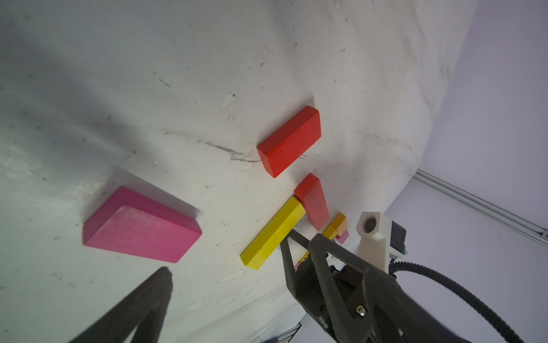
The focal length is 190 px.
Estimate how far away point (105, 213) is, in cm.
9.9
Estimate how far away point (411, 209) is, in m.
0.747
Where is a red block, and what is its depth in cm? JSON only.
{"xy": [288, 143], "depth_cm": 15.8}
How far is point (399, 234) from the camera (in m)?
0.234
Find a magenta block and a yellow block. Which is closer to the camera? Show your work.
Magenta block: at (136, 226), depth ≈ 10.7 cm
Yellow block: at (269, 238), depth ≈ 21.4 cm
Comparison: 10.7 < 21.4
Closer to the camera: magenta block
